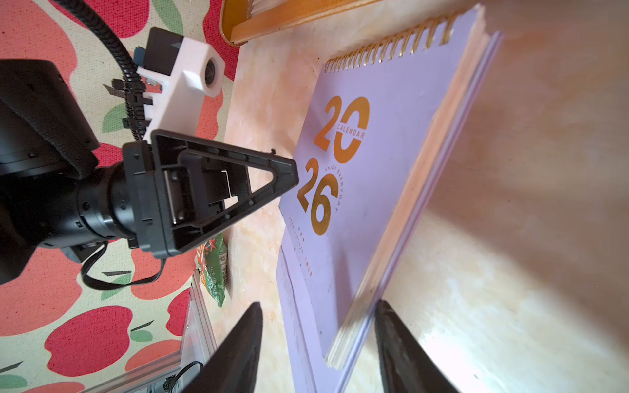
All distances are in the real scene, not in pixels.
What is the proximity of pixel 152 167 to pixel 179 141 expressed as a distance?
2.0 centimetres

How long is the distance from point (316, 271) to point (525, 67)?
14.4cm

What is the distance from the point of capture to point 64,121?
0.121 meters

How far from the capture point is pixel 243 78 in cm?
35.3

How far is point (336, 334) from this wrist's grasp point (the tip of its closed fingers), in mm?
18

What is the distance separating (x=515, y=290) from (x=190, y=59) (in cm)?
22.3

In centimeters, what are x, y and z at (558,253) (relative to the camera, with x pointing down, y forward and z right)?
(2.5, 9.4, 10.4)

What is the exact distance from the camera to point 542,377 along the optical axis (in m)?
0.096

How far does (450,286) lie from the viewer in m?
0.124

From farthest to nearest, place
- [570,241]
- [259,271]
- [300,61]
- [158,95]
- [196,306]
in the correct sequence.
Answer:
[196,306] → [259,271] → [300,61] → [158,95] → [570,241]

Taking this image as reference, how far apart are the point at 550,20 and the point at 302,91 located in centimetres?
17.7

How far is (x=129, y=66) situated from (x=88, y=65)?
272 millimetres

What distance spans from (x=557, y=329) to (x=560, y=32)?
118 mm

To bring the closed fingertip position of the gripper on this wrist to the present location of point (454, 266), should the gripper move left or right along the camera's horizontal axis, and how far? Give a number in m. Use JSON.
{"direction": "right", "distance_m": 0.077}

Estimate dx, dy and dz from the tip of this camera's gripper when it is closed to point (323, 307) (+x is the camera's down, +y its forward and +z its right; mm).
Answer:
(9, 26, 4)

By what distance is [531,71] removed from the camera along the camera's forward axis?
0.328ft

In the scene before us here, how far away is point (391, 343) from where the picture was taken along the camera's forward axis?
0.264ft

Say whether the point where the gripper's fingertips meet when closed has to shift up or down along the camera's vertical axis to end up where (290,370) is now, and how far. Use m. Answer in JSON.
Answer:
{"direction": "down", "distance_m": 0.125}

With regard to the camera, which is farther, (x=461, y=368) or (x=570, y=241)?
(x=461, y=368)

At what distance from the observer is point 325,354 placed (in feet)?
0.353

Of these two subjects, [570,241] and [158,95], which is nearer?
[570,241]

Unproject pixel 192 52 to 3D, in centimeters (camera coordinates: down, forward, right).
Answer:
(-8.7, 14.8, -8.2)

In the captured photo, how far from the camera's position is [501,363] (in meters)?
0.107

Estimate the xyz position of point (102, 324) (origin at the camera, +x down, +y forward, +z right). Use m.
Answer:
(0.270, 0.480, -0.463)

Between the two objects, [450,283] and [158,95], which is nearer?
[450,283]

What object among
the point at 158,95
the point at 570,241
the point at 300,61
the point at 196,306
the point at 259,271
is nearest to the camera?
the point at 570,241

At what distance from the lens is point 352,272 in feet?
0.352
